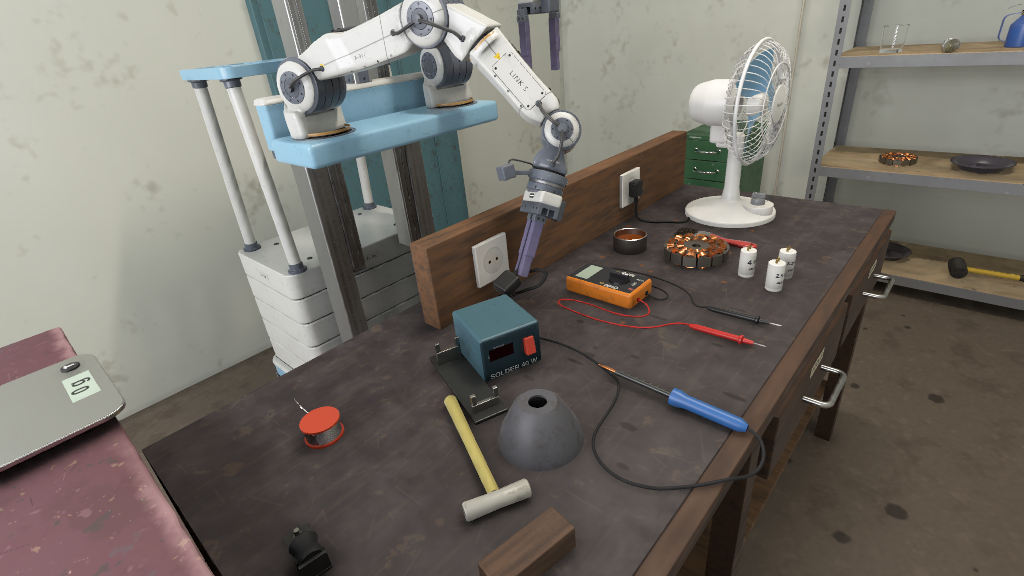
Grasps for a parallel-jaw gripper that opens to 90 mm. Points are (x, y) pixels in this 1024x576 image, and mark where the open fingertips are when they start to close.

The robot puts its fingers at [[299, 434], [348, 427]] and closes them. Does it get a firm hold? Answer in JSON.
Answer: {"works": true}

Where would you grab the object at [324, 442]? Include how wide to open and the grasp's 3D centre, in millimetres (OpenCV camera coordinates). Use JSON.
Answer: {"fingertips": [[296, 442], [349, 421]], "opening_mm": 72, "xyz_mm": [-256, 195, 691]}

